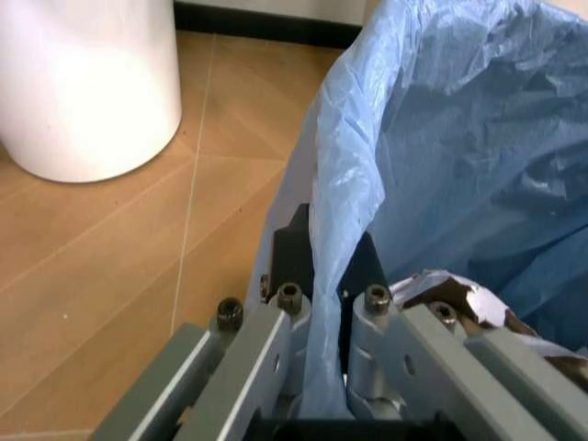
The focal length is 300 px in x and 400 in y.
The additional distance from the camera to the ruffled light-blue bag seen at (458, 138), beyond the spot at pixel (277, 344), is 96 mm.
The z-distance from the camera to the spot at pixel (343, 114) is 103 mm.
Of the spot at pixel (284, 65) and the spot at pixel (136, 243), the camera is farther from the spot at pixel (284, 65).
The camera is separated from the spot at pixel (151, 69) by 532 mm.
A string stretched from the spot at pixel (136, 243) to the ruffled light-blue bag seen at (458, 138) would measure 503 mm.
